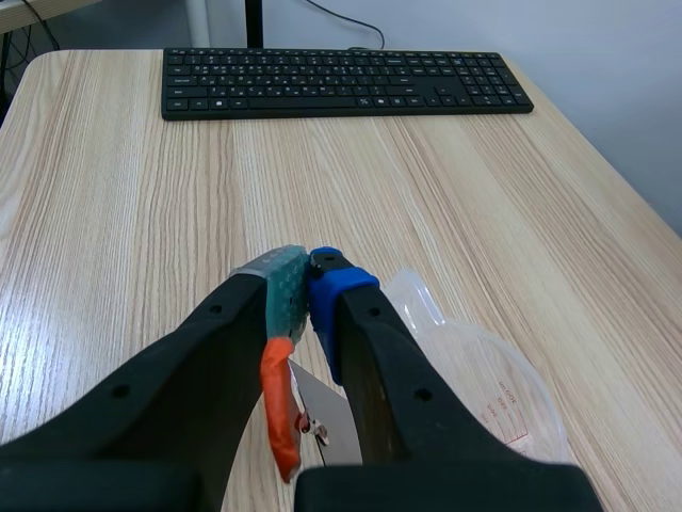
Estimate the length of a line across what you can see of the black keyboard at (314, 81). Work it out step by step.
True span ≈ 40.7 cm
Edges: (162, 85), (514, 78)
Apparent span = sqrt((514 - 162)^2 + (85 - 78)^2) = 352 px
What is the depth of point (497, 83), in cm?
49.9
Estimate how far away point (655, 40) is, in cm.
48.4
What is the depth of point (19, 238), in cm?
30.2
